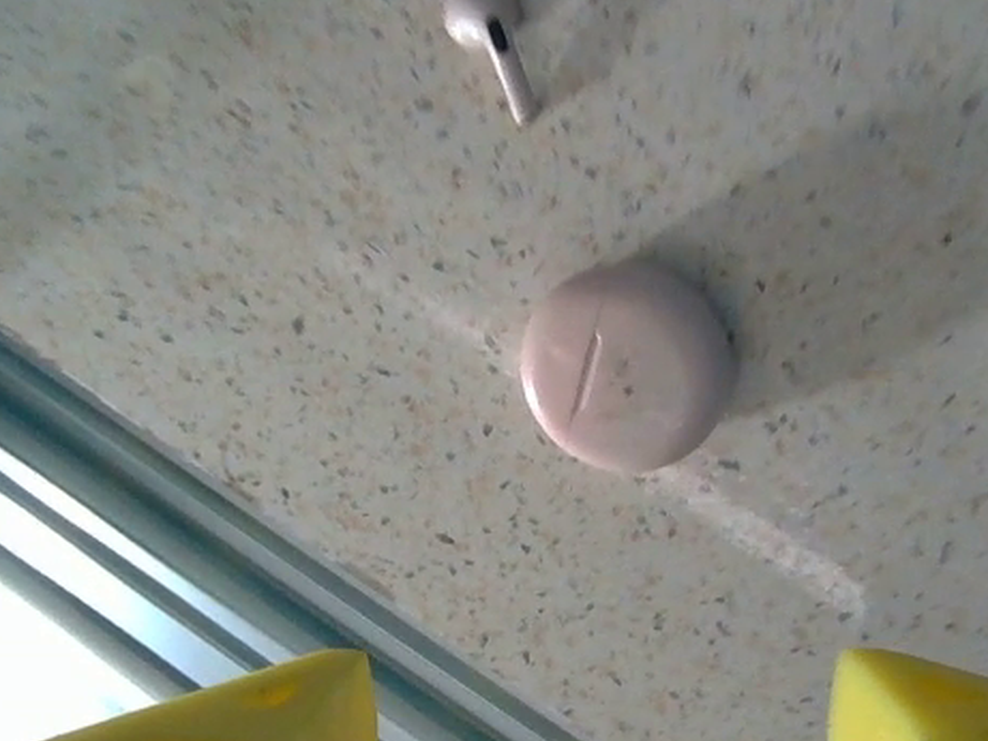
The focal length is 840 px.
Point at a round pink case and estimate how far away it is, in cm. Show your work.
Location: (624, 369)
Edge pixels: (552, 441), (701, 292)
Size in the image = √((701 - 552)² + (441 - 292)²) = 211 px
True size ≈ 4.9 cm
Depth = focal length × true size / size in the image = 840 × 4.9 / 211 = 19.5 cm
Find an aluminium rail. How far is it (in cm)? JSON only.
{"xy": [223, 585], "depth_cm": 27.7}
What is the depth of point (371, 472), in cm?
24.1
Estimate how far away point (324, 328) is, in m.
0.233
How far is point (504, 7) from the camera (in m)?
0.188
